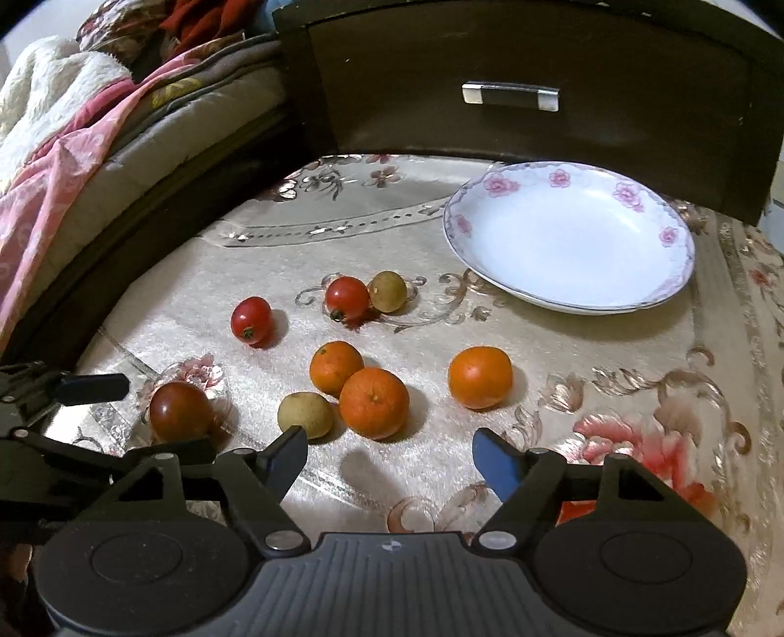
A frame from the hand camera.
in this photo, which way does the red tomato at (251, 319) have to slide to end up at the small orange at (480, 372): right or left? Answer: right
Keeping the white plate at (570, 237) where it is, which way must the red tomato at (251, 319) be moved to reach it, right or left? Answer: right
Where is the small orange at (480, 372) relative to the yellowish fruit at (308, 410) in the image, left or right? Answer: right
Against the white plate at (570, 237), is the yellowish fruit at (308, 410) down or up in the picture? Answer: down
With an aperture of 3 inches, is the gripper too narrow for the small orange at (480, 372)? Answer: no
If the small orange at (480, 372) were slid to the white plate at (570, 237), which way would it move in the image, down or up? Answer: up
